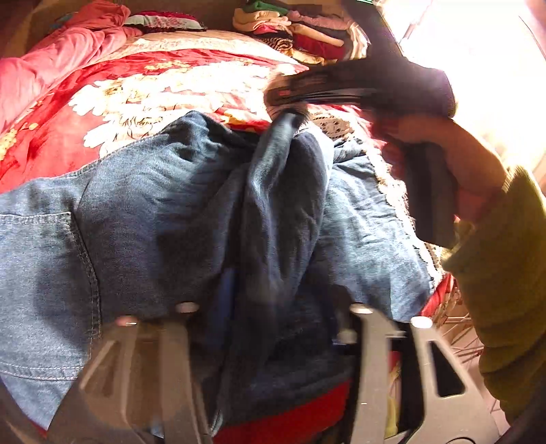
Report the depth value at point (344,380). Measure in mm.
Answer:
Around 99 mm
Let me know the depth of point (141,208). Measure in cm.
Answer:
Around 10.6 cm
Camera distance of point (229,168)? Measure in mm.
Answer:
Around 164 mm
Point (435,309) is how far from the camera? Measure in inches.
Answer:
Around 7.0 in
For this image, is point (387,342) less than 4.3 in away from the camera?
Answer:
Yep
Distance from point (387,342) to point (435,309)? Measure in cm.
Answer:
Around 20.3 cm
